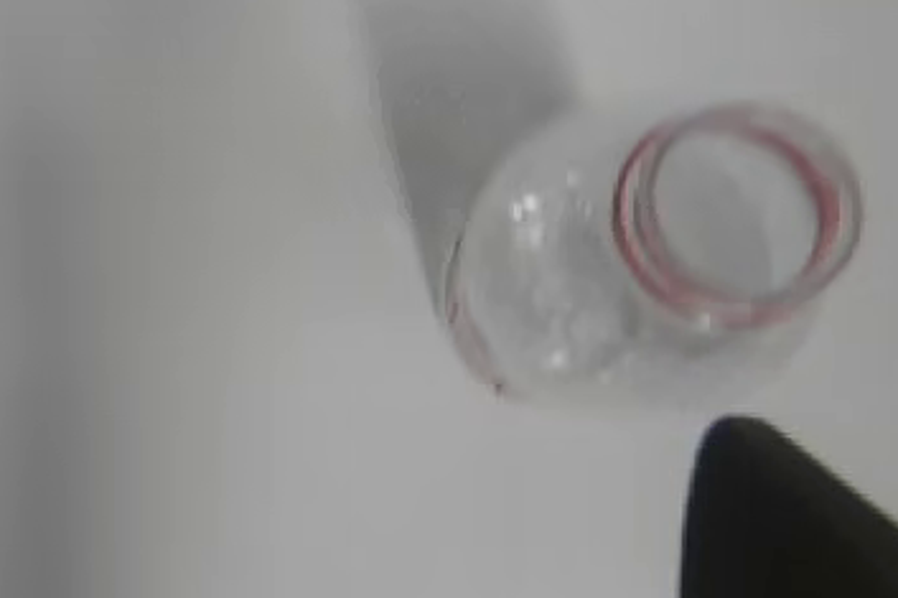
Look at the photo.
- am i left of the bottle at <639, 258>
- yes
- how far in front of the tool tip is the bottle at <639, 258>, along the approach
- 244 millimeters more.
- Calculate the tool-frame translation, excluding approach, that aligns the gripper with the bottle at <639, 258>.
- The gripper should go 99 millimeters to the right and 99 millimeters down.
